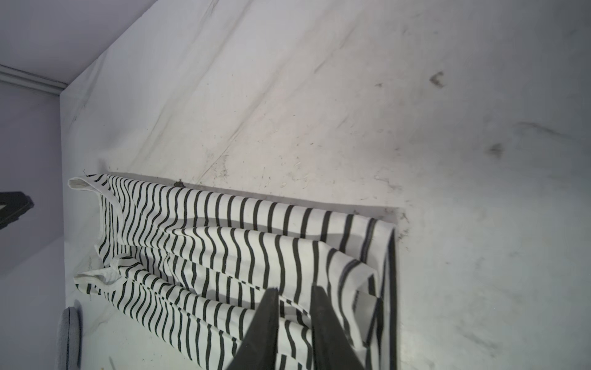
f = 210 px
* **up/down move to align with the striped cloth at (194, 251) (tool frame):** Down by 4.1 inches.
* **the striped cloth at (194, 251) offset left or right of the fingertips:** Left by 4.7 inches.
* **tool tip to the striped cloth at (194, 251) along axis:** 5.3 inches.
